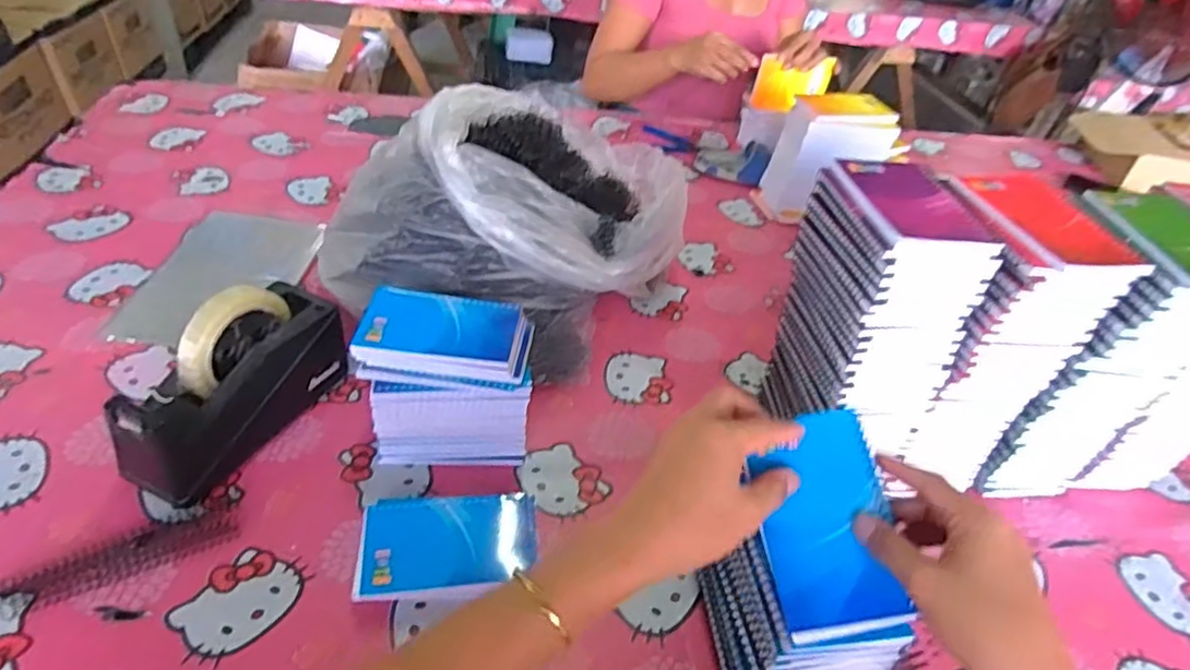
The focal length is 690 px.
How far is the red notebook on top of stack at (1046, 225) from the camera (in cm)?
52.8
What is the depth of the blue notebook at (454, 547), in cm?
54.4
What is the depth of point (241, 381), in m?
0.572
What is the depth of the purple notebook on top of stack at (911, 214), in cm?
53.8
